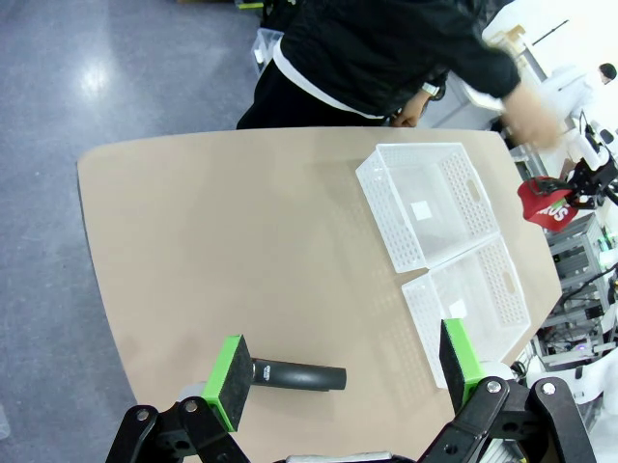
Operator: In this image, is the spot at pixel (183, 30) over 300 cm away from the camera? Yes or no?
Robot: No.
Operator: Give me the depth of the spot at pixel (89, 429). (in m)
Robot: 0.878 m.
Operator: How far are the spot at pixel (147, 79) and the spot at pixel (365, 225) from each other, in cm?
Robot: 140.9 cm.
